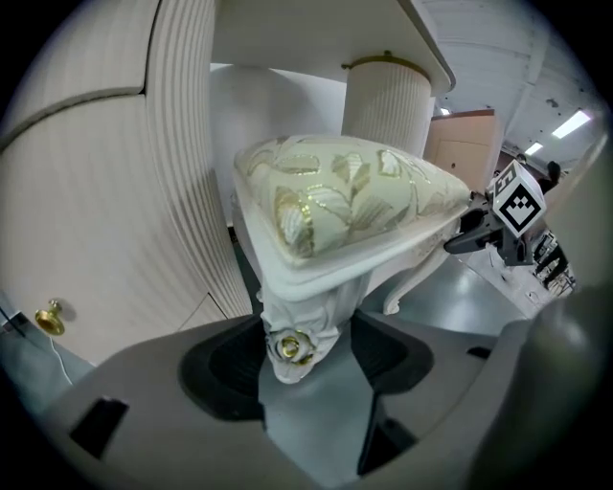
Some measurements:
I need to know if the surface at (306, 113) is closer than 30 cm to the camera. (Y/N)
N

